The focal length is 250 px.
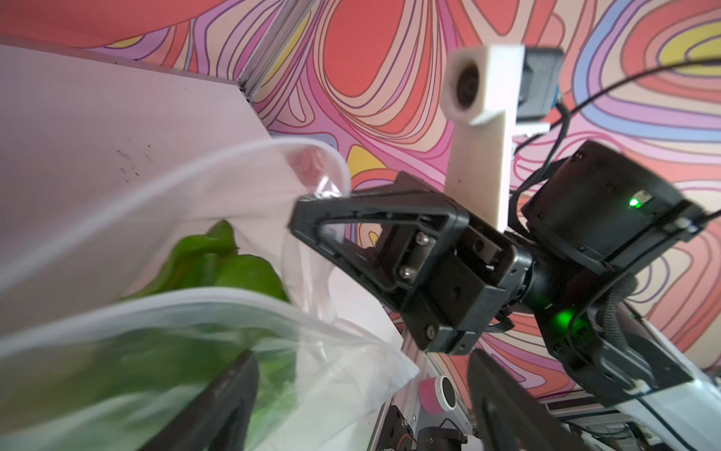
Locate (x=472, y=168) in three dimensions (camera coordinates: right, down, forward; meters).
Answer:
(0.063, -0.028, 0.144)

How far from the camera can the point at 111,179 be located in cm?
32.0

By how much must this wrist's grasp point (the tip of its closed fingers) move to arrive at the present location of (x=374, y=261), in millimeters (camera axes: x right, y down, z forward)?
(8, -28, 61)

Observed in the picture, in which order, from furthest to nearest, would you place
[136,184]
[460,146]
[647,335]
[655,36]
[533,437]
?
[655,36], [136,184], [647,335], [460,146], [533,437]

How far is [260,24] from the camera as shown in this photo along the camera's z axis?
553mm

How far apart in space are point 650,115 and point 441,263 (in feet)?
1.651

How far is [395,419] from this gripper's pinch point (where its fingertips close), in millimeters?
477

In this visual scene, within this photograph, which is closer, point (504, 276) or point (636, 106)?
point (504, 276)

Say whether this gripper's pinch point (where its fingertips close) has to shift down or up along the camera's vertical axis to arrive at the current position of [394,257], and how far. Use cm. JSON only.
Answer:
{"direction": "up", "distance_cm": 3.1}

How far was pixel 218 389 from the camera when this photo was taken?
0.076 meters

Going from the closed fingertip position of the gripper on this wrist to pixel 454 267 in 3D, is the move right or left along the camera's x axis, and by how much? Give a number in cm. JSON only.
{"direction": "right", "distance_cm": 5.0}

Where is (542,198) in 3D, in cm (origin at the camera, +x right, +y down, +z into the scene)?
(12.6, -1.5, 17.6)

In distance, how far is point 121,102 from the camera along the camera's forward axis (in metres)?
0.377

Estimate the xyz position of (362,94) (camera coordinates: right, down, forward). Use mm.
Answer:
(-1, -263, 557)

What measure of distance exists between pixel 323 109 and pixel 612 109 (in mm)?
540

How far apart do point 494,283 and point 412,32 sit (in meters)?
0.519

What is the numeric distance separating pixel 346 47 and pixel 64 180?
505 millimetres

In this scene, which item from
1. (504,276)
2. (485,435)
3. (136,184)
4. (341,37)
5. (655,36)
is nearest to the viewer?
(485,435)

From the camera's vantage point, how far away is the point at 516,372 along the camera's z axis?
59.2 centimetres

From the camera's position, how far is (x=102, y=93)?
362mm

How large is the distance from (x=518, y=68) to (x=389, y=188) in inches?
3.10

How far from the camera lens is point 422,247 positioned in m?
0.138

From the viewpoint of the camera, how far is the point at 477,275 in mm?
127

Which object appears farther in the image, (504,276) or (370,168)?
(370,168)

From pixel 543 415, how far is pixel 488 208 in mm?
95

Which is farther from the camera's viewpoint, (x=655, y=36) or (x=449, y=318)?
(x=655, y=36)

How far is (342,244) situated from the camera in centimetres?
13.9
